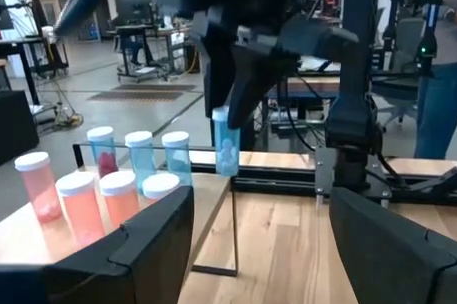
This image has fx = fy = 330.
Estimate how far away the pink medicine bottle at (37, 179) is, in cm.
30.7
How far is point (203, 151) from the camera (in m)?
0.788
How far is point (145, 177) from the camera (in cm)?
33.1
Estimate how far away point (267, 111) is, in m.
2.768
